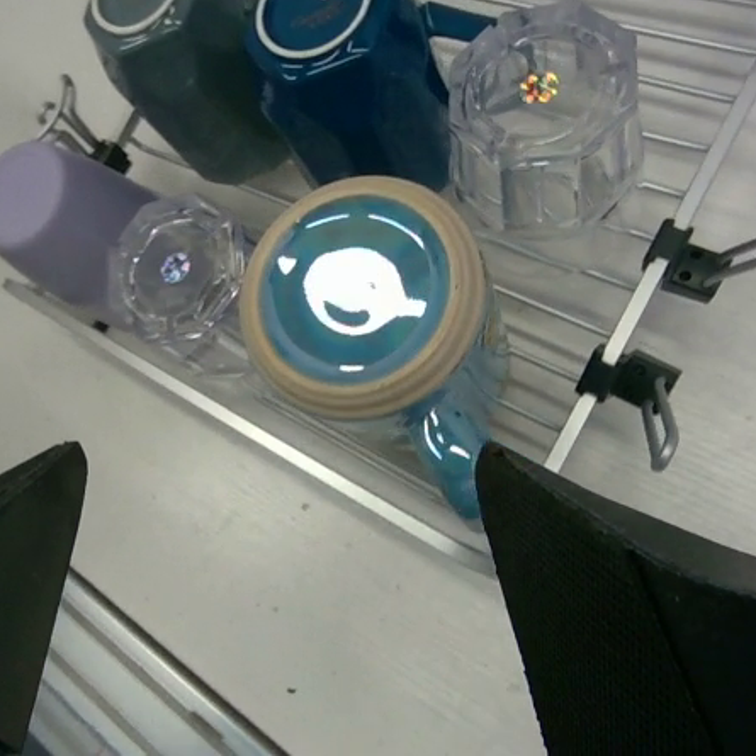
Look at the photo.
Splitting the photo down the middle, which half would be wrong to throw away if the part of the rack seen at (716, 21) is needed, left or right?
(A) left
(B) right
B
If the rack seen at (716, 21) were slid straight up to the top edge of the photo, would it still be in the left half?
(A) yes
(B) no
B
